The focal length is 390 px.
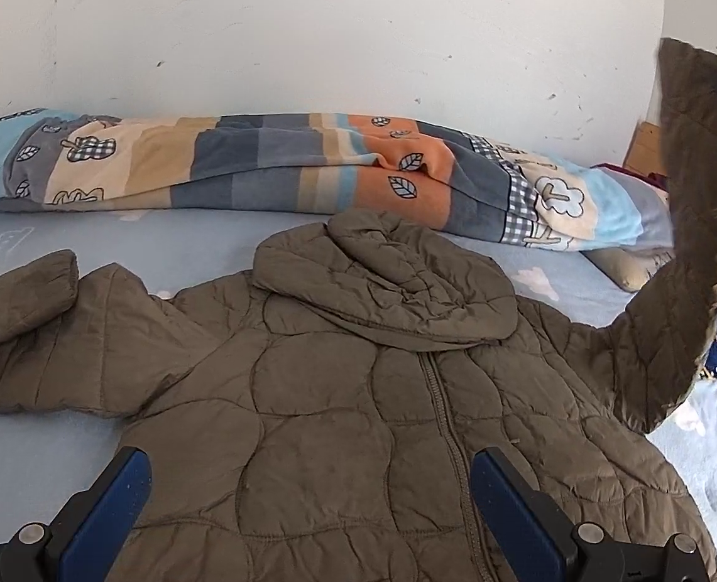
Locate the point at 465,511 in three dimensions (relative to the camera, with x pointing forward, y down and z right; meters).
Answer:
(0.222, 0.144, 0.076)

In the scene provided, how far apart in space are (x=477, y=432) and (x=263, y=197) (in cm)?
50.2

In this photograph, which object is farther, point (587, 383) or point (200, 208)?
point (200, 208)

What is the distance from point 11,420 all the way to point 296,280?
0.32 metres

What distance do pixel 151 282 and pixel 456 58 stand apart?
3.257 feet

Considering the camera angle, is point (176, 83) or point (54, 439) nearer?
point (54, 439)

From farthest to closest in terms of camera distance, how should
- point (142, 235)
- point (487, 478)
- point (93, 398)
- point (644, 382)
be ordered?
point (142, 235)
point (644, 382)
point (93, 398)
point (487, 478)

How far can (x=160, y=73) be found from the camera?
0.86 meters

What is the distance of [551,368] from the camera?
377 millimetres

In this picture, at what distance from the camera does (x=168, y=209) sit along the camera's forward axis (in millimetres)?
619

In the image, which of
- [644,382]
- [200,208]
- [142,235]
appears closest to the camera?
[644,382]

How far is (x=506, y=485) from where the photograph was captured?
8.5 centimetres

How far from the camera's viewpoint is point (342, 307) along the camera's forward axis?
0.38 m

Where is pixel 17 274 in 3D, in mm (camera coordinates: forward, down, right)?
(296, -33, -360)

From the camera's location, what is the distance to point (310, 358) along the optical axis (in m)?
0.33

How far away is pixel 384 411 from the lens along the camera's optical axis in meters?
0.29

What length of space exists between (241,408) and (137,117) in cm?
104.0

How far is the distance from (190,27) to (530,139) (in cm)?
104.4

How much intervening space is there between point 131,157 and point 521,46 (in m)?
1.08

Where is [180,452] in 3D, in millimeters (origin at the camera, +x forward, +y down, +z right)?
(218, 104, -116)

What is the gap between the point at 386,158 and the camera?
66.5 cm

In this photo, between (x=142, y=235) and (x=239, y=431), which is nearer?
(x=239, y=431)

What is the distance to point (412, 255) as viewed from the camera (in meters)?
0.45
